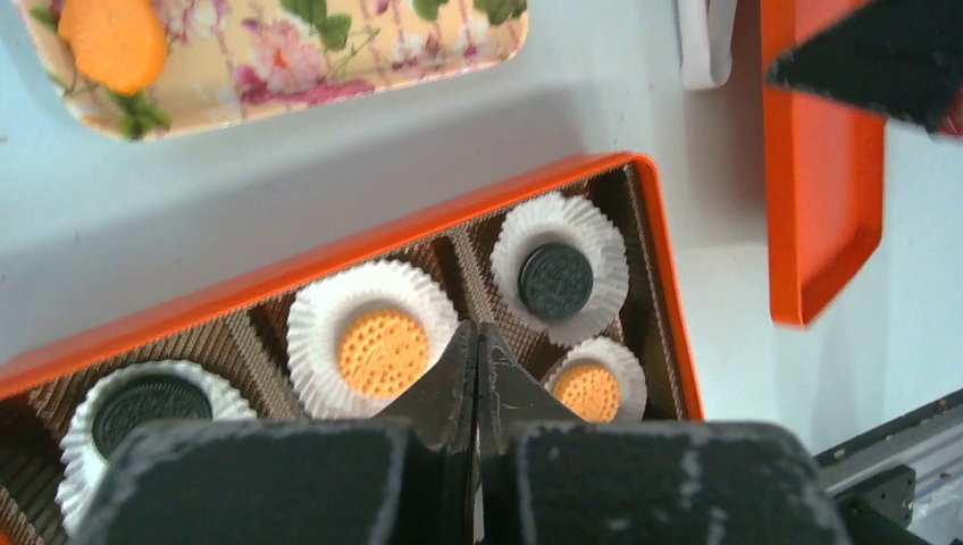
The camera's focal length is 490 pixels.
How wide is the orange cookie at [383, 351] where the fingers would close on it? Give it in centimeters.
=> 4.7
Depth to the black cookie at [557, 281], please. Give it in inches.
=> 11.2
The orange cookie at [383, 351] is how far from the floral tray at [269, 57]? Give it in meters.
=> 0.153
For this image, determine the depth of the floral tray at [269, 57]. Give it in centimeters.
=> 22.7
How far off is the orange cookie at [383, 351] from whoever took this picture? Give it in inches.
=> 10.1
